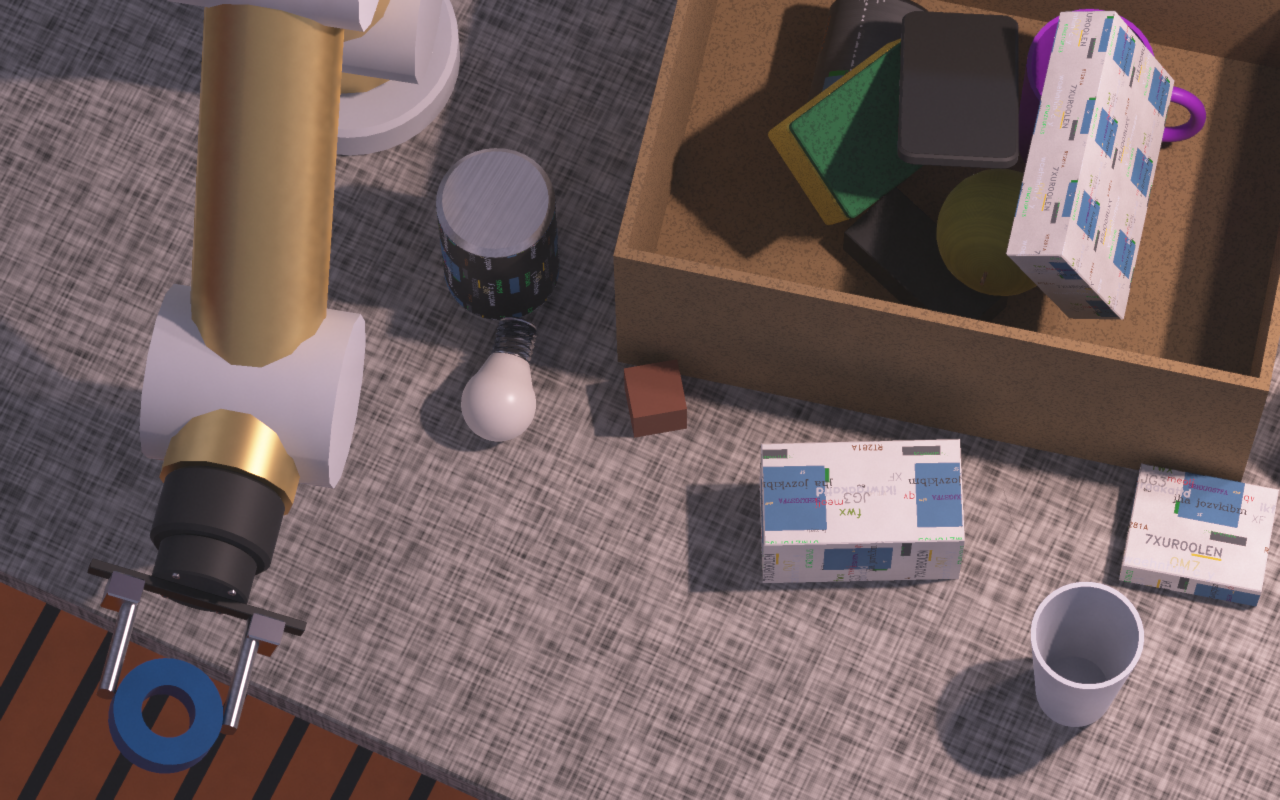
Operator: What's the distance to point x=874, y=362 from the camera position?
A: 6.64 m
B: 1.94 m
C: 2.92 m
D: 4.40 m
Robot: C
Operator: Estimate the camera's range to the block at x=655, y=398.
A: 2.97 m
B: 5.09 m
C: 1.73 m
Robot: A
Operator: distance from the bulb at x=503, y=384 to the block at x=655, y=398?
A: 0.05 m
B: 0.01 m
C: 0.10 m
D: 0.02 m
Robot: C
Operator: camera to point x=1125, y=244 distance pls
A: 5.18 m
B: 2.89 m
Robot: B
Operator: i need the depth for the phone at x=959, y=90
A: 1.80 m
B: 2.91 m
Robot: B
Operator: What is the Euclidean distance between the phone at x=959, y=90 and point x=874, y=362?
A: 0.06 m
B: 0.17 m
C: 0.12 m
D: 0.09 m
Robot: B
Operator: Depth of point x=166, y=301 from the viewer?
A: 5.04 m
B: 2.84 m
C: 1.60 m
D: 8.95 m
Robot: B
